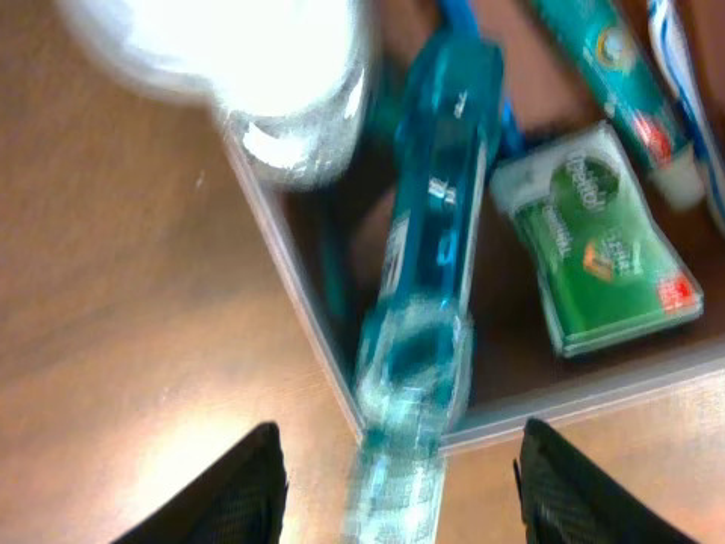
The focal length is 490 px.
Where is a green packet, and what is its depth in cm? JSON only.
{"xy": [621, 292], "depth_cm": 19.3}
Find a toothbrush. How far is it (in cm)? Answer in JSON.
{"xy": [668, 37], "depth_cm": 21.4}
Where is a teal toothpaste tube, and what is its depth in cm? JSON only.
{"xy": [648, 129], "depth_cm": 22.0}
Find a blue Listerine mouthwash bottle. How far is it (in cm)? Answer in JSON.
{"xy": [416, 331], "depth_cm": 14.5}
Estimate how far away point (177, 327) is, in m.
0.274
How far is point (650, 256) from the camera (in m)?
0.195
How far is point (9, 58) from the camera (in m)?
0.234
